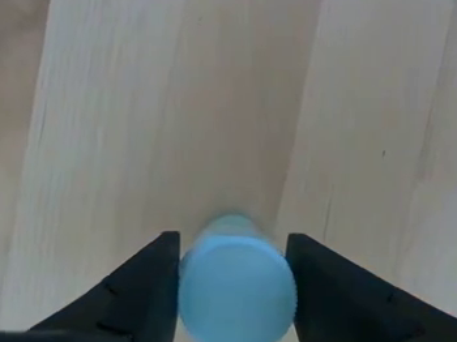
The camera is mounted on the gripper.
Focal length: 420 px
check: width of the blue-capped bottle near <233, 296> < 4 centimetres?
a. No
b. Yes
b
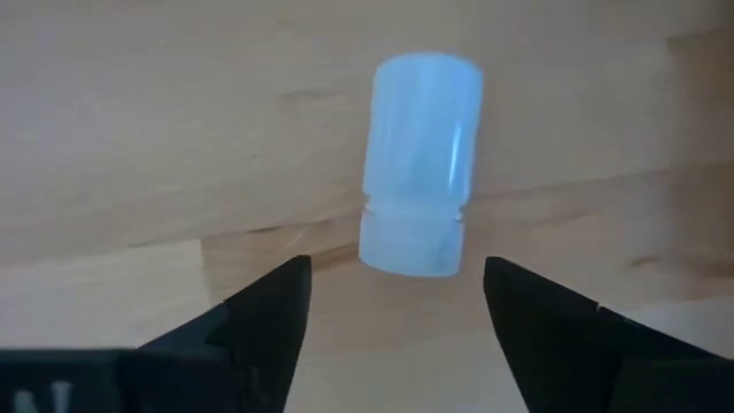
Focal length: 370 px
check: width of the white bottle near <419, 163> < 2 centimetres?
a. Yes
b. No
b
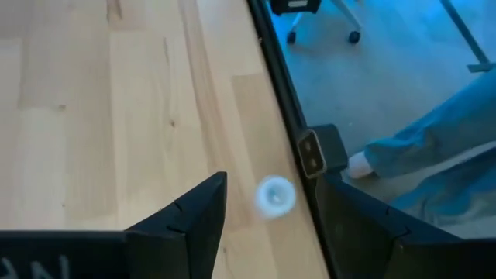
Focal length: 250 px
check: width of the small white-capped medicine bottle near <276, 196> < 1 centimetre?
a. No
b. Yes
a
